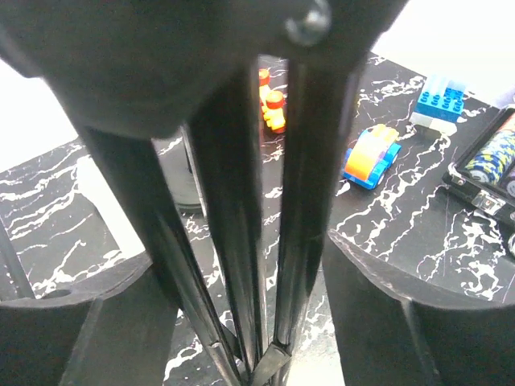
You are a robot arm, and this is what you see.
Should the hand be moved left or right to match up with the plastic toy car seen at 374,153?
right
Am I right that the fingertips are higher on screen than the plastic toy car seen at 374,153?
no
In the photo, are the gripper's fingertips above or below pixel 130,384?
above
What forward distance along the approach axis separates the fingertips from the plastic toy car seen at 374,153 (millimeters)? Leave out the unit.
212
